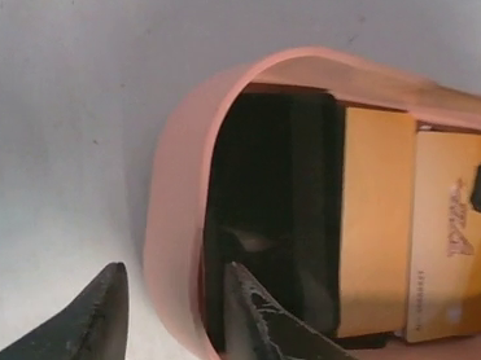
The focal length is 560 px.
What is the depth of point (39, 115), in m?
0.165
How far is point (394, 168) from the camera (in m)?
0.214
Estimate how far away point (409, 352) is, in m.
0.223
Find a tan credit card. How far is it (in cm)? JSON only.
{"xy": [454, 238], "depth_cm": 23.2}
